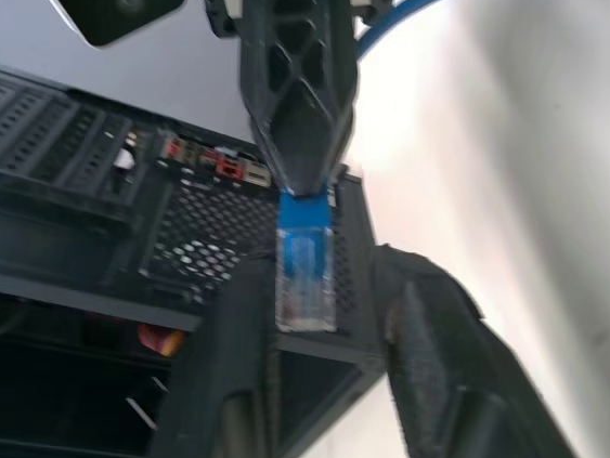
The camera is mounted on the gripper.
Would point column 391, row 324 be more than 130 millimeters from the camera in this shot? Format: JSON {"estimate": false}
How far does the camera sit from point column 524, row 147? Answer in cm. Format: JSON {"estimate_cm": 20.8}
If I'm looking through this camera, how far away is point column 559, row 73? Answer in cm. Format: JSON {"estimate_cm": 19.9}
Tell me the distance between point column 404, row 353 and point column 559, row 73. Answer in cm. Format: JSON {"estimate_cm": 18.4}
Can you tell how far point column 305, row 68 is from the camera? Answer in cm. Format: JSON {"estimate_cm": 8.7}
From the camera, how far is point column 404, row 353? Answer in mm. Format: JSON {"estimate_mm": 77}
